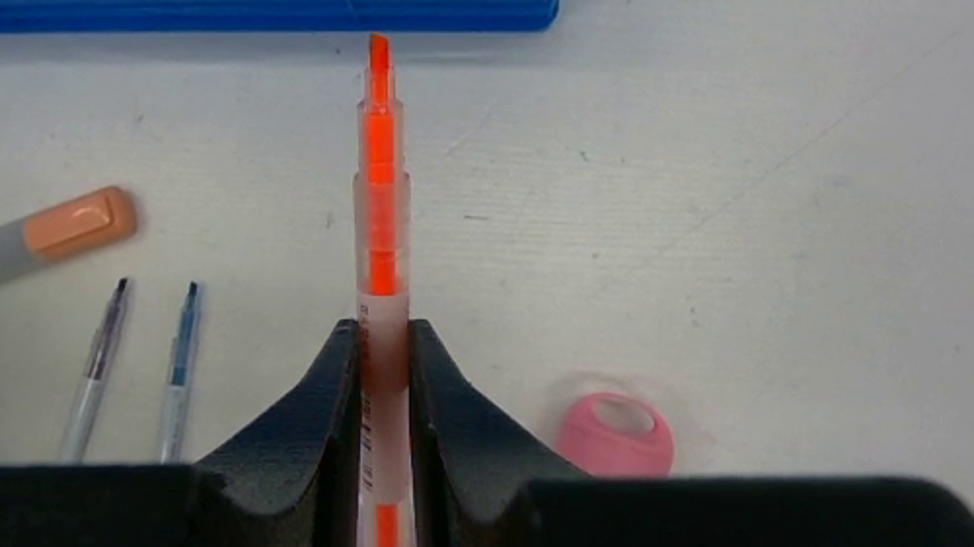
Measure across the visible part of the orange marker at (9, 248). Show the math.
Real size: about 2.2 cm
Edges: (2, 227), (19, 274)
Size in the image = sqrt((19 - 2)^2 + (274 - 227)^2) = 50 px
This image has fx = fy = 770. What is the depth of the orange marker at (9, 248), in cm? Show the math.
Distance = focal length * real size / size in the image = 770 * 2.2 / 50 = 33.9 cm
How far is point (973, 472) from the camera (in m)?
0.292
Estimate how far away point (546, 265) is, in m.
0.320
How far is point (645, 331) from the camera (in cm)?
31.2
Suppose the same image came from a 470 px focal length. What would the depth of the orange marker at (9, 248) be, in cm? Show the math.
Distance = focal length * real size / size in the image = 470 * 2.2 / 50 = 20.7 cm
